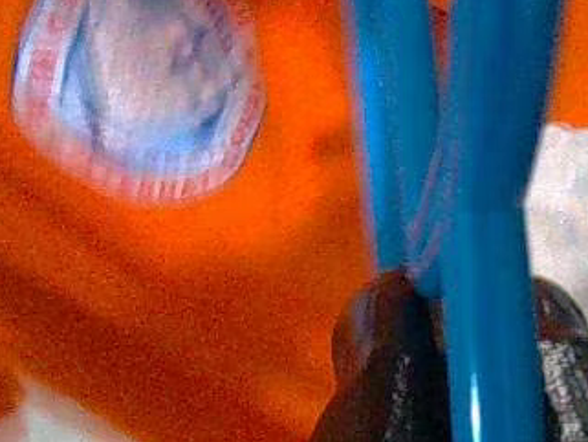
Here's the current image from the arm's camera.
Straight-line distance, the blue bar at (497, 301) to the spot at (581, 261): 82cm.
Along the camera's viewing axis, the blue bar at (497, 301) is 6cm out.
In this image, the depth of the spot at (566, 382) is roughly 6cm.
In the comparison between the spot at (394, 101) and the spot at (348, 400), the closer to the camera is the spot at (348, 400).
The image puts the spot at (394, 63) at a depth of 9cm.
The spot at (444, 360) is at a depth of 7cm.
Given the spot at (480, 164) and the spot at (581, 261), the farther one from the lens is the spot at (581, 261).
